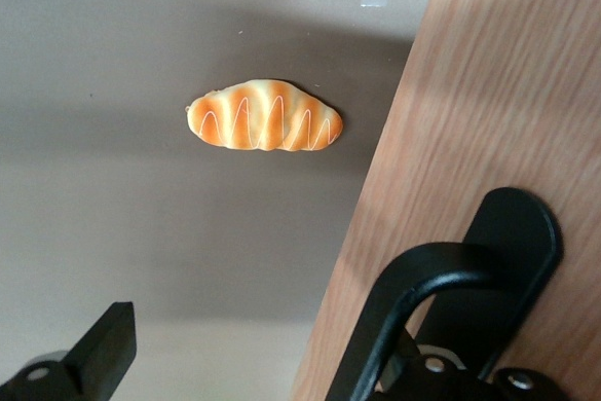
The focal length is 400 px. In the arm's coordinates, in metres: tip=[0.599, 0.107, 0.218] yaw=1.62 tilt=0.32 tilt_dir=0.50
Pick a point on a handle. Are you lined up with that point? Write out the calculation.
Handle: at (429, 289)
Going straight down, the gripper lands at: (230, 126)
Error right in the image: about 0.047 m
Error up in the image: about 0.038 m (measured in the arm's xy plane; from this camera angle, the point appears below the landing spot)
Image right, in the arm's axes = (cos(yaw), sin(yaw)) = (cos(1.62), sin(1.62)) = (-0.049, 0.999)
Image up, in the arm's axes = (-sin(yaw), cos(yaw)) = (-0.999, -0.049)
Move = error right * image right + error up * image up = 0.047 * (-0.049, 0.999) + 0.038 * (-0.999, -0.049) = (-0.040, 0.045) m
New position = tip + move = (0.599, 0.107) + (-0.040, 0.045) = (0.559, 0.152) m
Distance to move = sqrt((-0.040)^2 + 0.045^2) = 0.060 m
Lined up (within 0.02 m)? 0.060 >= 0.02, so no
